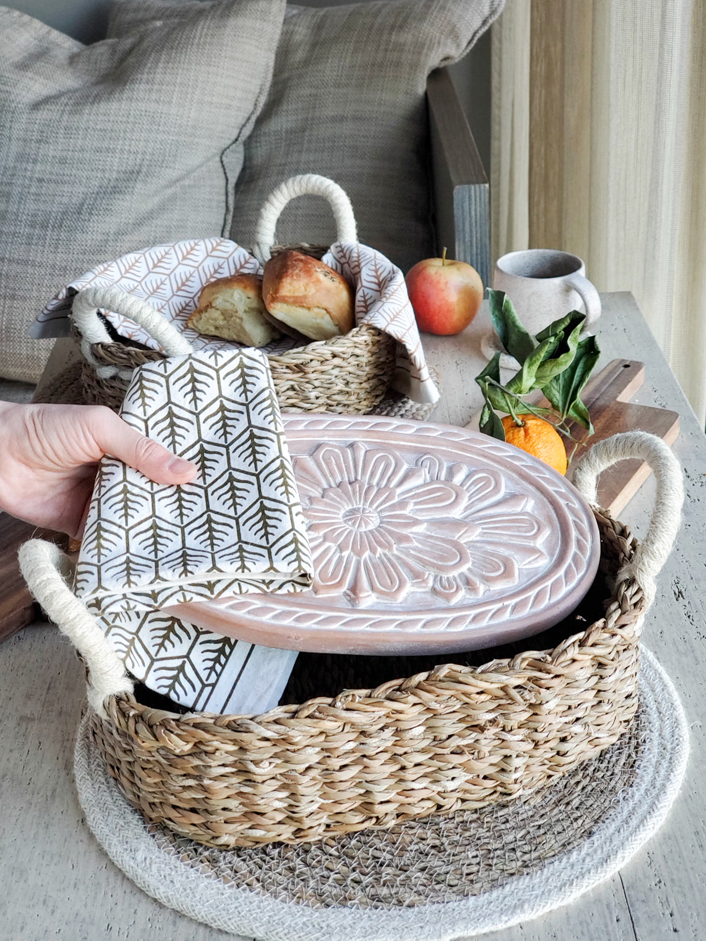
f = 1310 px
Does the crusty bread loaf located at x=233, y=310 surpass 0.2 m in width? no
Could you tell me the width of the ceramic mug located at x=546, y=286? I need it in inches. 4.0 in or so.
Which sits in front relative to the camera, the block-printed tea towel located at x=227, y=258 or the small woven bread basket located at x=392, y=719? The small woven bread basket, by the look of it.
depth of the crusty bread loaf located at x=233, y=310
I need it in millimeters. The camera is 1128 mm from the crusty bread loaf located at x=233, y=310.
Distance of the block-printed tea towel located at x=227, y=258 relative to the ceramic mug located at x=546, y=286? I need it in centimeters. About 29.7 cm.
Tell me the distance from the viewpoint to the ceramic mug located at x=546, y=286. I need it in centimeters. Estimated at 118.3 cm.
